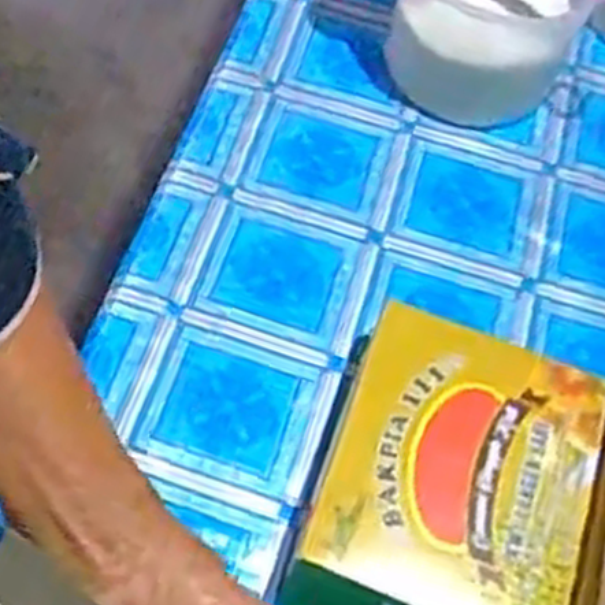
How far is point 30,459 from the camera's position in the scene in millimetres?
408

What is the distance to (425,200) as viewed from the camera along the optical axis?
721mm

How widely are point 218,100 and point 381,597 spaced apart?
0.358 meters

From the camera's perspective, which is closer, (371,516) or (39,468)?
(39,468)

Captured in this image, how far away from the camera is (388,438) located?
1.891ft

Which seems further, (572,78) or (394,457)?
(572,78)

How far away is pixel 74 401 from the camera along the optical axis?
0.410 meters

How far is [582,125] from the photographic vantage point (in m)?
0.775

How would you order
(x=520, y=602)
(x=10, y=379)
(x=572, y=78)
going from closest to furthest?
(x=10, y=379)
(x=520, y=602)
(x=572, y=78)

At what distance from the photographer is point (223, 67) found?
76.6 centimetres

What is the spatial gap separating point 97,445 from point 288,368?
0.246 meters

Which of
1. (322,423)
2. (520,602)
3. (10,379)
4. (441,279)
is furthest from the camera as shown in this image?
(441,279)

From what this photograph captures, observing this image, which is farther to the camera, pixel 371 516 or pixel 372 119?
pixel 372 119

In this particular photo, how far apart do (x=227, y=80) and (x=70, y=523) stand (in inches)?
16.52

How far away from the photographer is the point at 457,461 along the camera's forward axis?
57.5 cm

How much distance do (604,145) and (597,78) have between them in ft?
0.176

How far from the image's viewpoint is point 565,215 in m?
0.726

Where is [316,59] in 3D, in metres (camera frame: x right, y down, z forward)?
(0.011, -0.175, 0.775)

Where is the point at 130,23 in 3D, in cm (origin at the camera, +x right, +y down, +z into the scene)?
(-31.4, -51.0, 194.1)

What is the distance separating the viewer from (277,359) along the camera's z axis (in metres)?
0.649

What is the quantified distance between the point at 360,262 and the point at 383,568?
0.211m

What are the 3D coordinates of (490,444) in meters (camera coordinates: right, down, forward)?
(0.095, 0.071, 0.581)

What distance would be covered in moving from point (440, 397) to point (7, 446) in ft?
0.853
